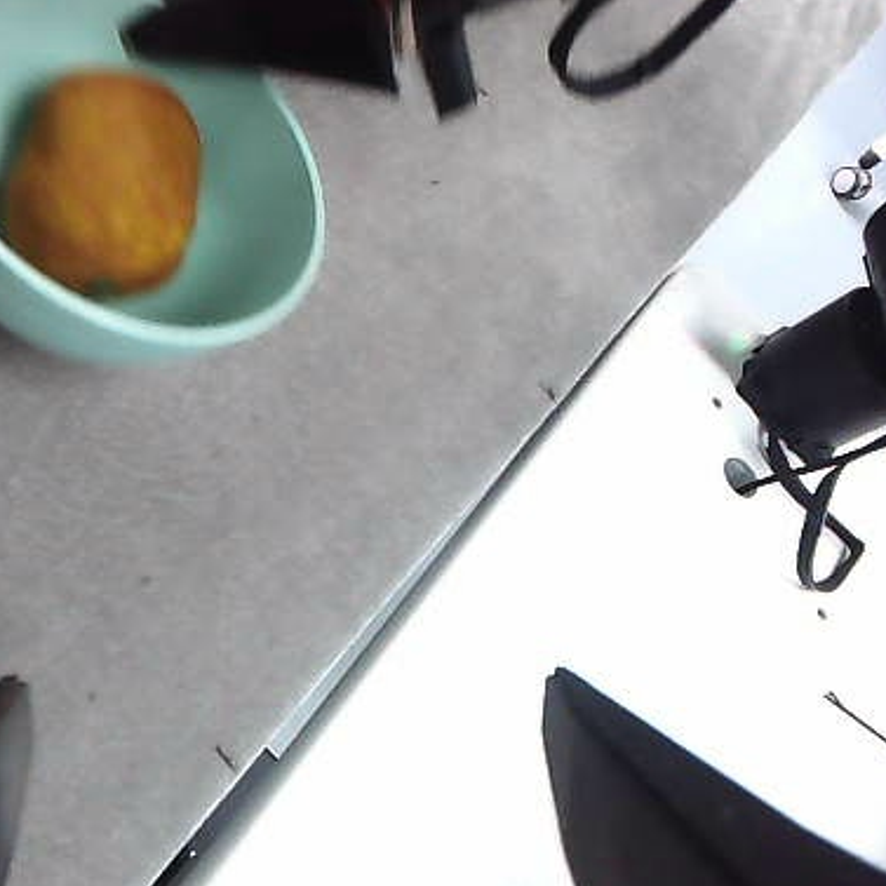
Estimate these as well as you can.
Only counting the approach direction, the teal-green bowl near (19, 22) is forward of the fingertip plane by 247 mm.
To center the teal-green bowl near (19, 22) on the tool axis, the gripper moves 84 mm left and 78 mm up.
